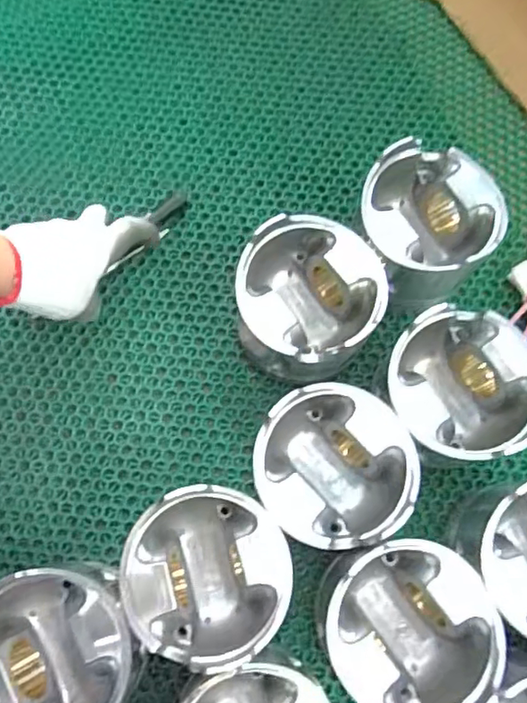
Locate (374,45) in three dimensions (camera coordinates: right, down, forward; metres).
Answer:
(0.114, -0.314, 0.604)

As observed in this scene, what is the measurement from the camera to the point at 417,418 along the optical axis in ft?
1.34

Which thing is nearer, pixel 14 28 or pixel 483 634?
pixel 483 634

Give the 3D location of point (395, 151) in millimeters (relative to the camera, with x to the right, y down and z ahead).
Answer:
(103, -156, 457)

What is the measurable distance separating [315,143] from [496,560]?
0.41 m

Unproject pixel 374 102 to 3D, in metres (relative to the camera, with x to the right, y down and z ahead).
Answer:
(0.112, -0.250, 0.589)

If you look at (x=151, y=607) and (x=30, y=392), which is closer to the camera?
(x=151, y=607)

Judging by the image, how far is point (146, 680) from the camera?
1.394ft

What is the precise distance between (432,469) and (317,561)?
122 millimetres

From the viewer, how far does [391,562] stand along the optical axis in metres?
0.41

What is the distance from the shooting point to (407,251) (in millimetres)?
443

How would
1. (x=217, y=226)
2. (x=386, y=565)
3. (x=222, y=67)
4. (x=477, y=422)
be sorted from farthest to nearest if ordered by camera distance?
1. (x=222, y=67)
2. (x=217, y=226)
3. (x=477, y=422)
4. (x=386, y=565)

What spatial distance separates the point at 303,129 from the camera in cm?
57.4

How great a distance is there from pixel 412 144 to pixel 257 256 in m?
0.15

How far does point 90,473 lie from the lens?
470 millimetres

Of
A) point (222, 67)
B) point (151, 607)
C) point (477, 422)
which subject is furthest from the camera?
point (222, 67)

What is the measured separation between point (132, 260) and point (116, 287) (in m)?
0.03

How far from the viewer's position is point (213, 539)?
422 millimetres

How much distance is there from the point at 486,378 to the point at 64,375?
13.73 inches

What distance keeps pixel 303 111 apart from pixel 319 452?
0.34 m

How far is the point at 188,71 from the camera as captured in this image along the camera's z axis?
1.929ft

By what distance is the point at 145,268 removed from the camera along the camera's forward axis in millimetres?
524
